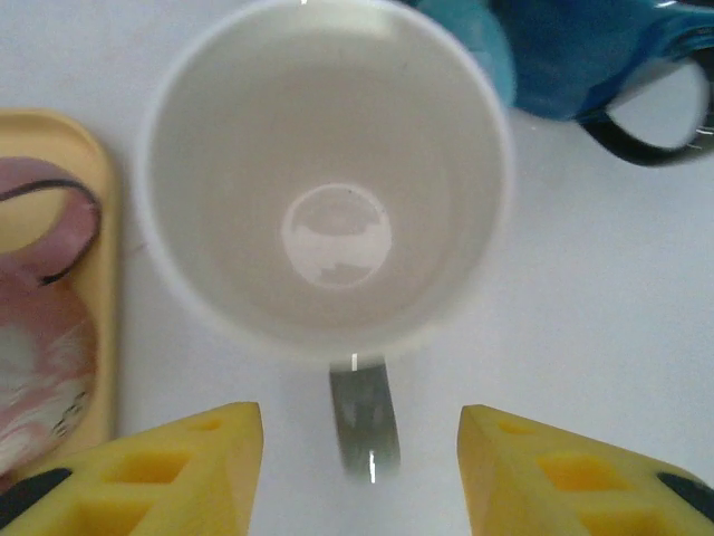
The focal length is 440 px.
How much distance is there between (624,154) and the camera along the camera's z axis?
16.4cm

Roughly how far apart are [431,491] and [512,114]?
171 millimetres

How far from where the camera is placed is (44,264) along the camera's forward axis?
0.562 feet

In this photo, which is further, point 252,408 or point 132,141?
point 132,141

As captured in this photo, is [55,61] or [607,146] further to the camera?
[55,61]

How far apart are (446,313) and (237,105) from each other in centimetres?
7.0

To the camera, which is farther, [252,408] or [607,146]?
[607,146]

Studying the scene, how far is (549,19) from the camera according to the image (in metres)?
0.143

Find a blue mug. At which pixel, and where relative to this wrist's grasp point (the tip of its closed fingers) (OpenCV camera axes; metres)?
(591, 56), offset (0.078, -0.104, 0.051)

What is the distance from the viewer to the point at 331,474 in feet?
0.609

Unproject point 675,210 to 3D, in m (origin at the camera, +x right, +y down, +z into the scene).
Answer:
(0.147, -0.026, 0.198)

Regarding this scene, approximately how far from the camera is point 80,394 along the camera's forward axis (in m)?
0.171

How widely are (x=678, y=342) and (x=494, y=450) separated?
171 mm

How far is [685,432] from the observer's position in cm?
19.0

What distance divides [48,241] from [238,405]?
14.0cm

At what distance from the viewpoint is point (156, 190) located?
92mm

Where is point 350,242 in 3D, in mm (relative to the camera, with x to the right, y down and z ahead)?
(-2, -10, 181)

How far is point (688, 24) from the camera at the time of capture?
0.118 metres

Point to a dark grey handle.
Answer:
(365, 419)
